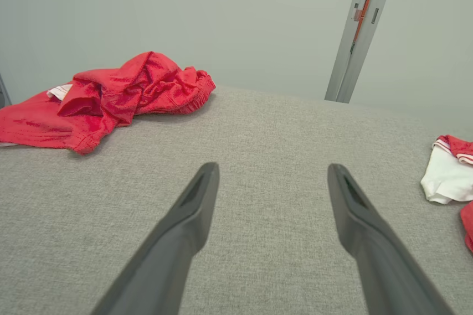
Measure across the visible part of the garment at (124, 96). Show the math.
Real span ≈ 22.6 cm
Opposite edges: (2, 145), (194, 69)
Span in the image = √((194 − 2)² + (145 − 69)²) = 206 px
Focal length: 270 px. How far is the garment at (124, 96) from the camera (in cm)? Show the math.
Depth = focal length × real span / span in the image = 270 × 22.6 / 206 = 29.6 cm
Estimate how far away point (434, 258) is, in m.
0.222
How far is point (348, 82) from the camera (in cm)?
75.8
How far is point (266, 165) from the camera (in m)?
0.284
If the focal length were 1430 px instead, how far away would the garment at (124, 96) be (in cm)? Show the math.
Depth = focal length × real span / span in the image = 1430 × 22.6 / 206 = 156.9 cm
